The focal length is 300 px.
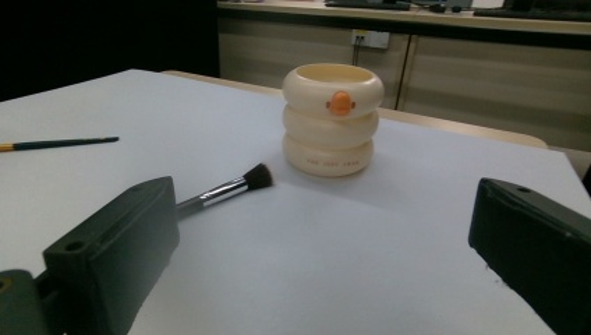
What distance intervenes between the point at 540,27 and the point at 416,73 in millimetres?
557

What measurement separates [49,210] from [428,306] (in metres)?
0.317

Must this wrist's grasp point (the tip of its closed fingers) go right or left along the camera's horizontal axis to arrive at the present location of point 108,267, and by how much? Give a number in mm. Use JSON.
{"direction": "left", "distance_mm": 46}

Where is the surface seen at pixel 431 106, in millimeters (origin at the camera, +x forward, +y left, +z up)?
(1487, -671, 295)

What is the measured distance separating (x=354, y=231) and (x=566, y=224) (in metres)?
0.197

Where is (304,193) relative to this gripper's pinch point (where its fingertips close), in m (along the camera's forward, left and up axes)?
(0.185, 0.000, -0.019)

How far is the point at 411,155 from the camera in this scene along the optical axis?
1.205ft

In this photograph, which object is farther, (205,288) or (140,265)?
(205,288)

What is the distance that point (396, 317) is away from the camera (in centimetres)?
18.8

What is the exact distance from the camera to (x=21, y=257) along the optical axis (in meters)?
0.222

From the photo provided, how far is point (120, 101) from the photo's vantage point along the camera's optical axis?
0.503 metres

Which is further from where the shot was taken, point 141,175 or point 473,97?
point 473,97

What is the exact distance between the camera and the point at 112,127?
413mm

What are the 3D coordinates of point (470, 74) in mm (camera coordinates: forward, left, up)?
(1352, -787, 413)

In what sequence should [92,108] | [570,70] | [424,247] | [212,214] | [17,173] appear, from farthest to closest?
[570,70] > [92,108] > [17,173] > [212,214] > [424,247]

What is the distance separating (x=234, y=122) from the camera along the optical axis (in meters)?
0.439

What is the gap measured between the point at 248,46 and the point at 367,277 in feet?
5.549

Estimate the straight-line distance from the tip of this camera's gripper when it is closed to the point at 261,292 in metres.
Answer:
0.123

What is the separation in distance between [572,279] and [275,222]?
215 millimetres

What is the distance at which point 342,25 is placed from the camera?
3.666ft

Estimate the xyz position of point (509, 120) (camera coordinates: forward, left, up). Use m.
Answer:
(1.354, -0.965, 0.207)

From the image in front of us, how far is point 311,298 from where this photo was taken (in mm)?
199

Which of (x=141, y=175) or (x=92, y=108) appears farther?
(x=92, y=108)

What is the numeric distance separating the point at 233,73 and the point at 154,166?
63.09 inches

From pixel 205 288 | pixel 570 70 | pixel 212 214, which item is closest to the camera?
pixel 205 288

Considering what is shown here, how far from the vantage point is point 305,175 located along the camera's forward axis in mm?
327

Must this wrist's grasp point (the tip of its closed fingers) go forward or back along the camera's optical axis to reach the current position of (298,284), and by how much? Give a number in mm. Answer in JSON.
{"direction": "forward", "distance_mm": 96}
